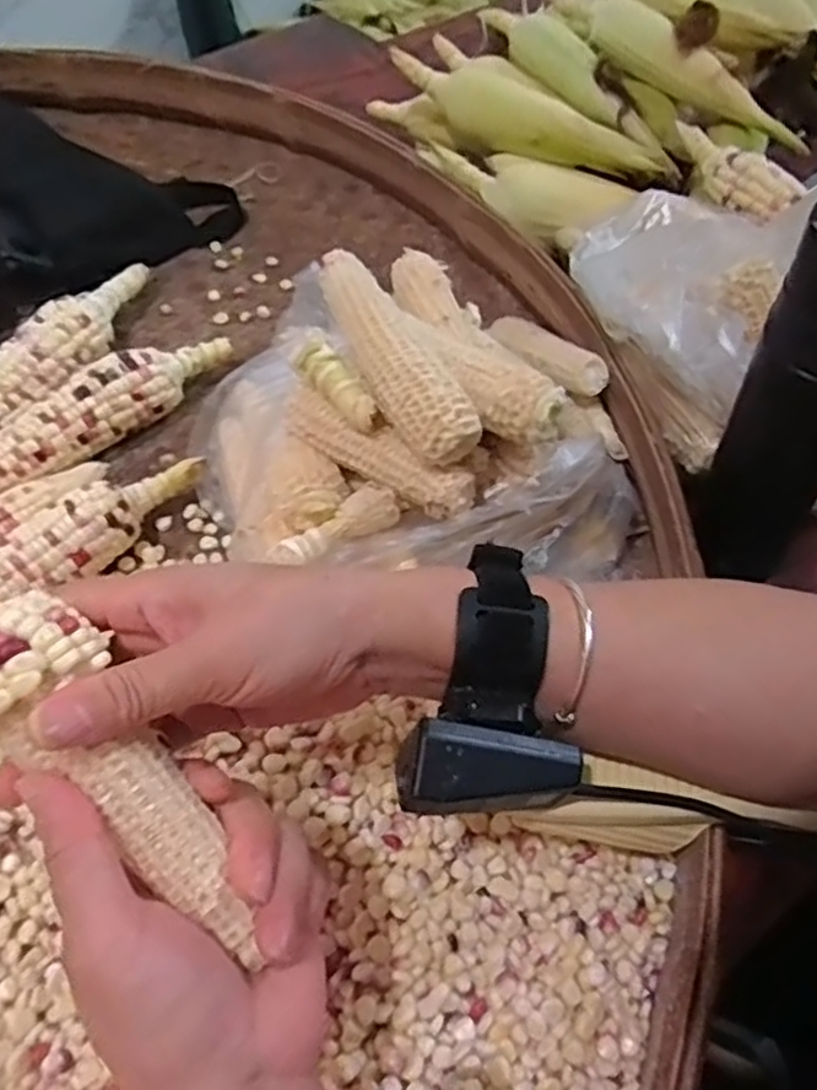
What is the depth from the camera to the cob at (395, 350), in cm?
40.4
